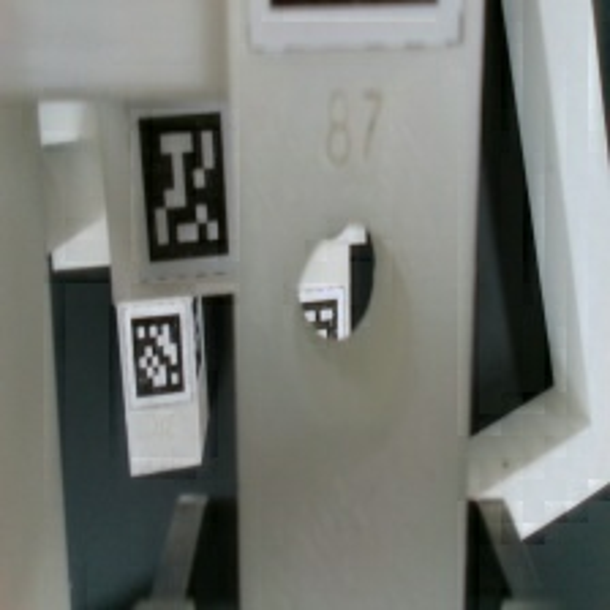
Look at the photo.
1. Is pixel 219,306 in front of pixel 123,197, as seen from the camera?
No.
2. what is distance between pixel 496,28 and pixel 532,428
4.3 in.
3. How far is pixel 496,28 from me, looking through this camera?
7.9 in.
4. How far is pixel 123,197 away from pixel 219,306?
4.2 in.
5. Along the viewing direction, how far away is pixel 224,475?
8.8 in.
